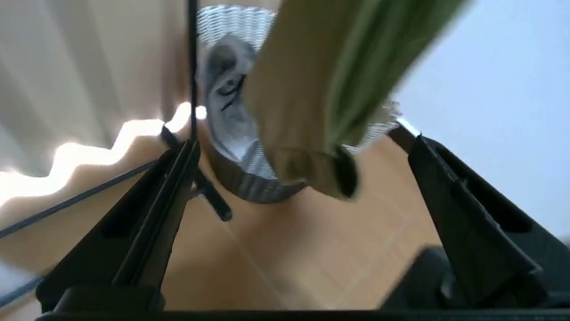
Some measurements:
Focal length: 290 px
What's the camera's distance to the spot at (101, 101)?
The camera is 72.3 cm from the spot at (101, 101).
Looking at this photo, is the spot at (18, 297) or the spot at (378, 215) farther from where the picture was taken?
The spot at (378, 215) sits farther back.
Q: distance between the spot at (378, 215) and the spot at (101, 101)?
approx 92.2 cm
